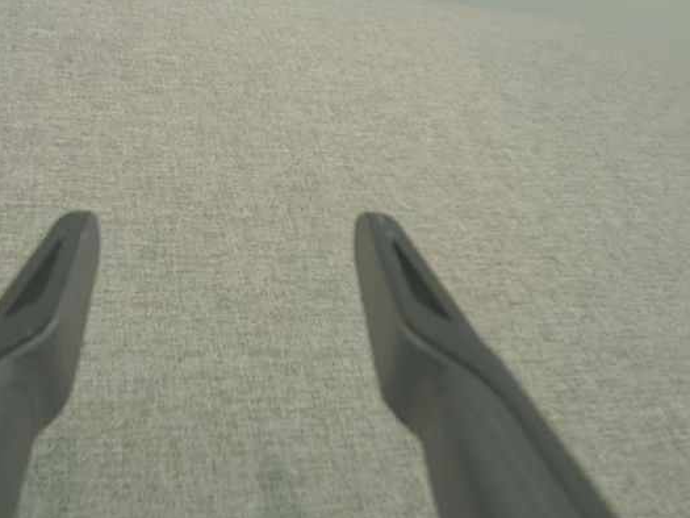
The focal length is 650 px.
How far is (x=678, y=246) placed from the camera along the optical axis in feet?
0.823

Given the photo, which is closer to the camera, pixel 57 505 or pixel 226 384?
pixel 57 505

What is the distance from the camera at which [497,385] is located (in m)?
0.085

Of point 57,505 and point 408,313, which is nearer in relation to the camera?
point 408,313

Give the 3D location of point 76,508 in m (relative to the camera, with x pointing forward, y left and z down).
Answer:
(0.121, 0.051, 0.049)

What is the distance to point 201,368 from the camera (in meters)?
0.151

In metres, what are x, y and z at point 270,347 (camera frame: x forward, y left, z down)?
(0.161, 0.018, 0.022)

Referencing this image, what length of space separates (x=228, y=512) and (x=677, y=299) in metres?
0.163

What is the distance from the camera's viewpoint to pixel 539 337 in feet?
0.640

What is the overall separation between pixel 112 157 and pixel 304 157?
65 millimetres

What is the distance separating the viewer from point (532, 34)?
369 mm

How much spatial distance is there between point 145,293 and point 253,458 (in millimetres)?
48

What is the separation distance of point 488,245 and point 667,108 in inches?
7.13

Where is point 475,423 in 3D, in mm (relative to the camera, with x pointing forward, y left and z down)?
(81, -15, 19)

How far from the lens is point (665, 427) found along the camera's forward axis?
0.189 m

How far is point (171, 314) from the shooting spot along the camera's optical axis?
0.515 feet

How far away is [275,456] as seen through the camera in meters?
0.143

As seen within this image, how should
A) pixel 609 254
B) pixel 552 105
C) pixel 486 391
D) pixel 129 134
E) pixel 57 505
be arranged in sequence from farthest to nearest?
pixel 552 105 → pixel 609 254 → pixel 129 134 → pixel 57 505 → pixel 486 391

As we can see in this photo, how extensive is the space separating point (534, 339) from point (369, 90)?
0.122 meters

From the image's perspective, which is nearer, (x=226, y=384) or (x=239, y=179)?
(x=226, y=384)

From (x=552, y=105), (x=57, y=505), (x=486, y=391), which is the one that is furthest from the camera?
(x=552, y=105)

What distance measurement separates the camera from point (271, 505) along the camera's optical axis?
0.136m

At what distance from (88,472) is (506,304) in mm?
125
